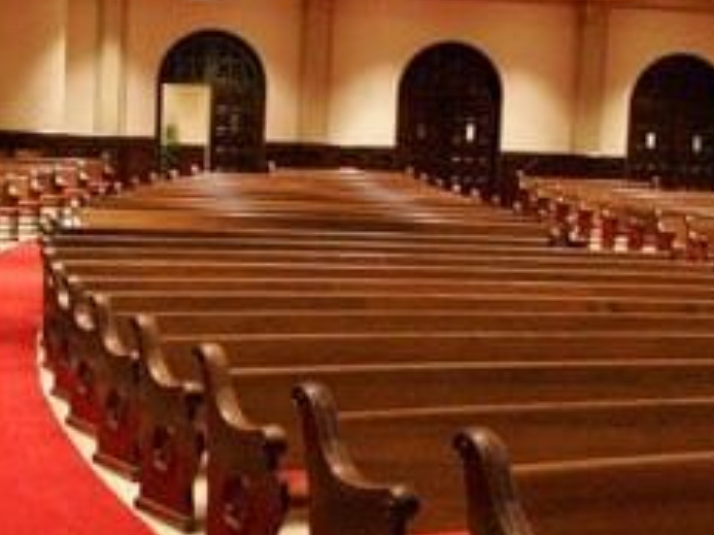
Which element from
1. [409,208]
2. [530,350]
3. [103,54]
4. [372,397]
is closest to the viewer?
[372,397]

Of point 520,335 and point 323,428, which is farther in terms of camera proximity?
point 520,335

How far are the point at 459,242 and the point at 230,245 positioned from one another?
70.4 inches

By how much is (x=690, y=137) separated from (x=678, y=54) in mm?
1395

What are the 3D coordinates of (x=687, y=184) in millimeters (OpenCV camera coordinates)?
(5419, -1362, 25131)

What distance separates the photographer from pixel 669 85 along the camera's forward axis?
24988mm

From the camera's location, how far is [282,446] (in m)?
3.88

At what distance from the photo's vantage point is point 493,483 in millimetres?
2919

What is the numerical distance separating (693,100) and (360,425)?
878 inches

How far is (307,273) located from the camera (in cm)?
672

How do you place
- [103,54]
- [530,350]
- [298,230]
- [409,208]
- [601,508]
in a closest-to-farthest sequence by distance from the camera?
[601,508], [530,350], [298,230], [409,208], [103,54]

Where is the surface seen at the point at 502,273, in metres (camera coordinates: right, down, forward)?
(0.69, 0.03, 7.16)

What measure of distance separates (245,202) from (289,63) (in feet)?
39.6

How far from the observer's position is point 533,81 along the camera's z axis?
2425 centimetres

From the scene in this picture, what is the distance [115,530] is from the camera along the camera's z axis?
443 cm

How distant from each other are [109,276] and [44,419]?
669 mm

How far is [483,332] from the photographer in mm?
5263

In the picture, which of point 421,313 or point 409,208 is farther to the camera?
point 409,208

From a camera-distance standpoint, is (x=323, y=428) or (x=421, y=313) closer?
(x=323, y=428)

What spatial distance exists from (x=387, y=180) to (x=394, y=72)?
728 centimetres

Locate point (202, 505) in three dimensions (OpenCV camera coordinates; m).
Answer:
(-0.51, 0.79, 4.80)

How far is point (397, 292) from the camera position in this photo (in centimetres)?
616

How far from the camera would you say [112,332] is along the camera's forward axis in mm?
5243
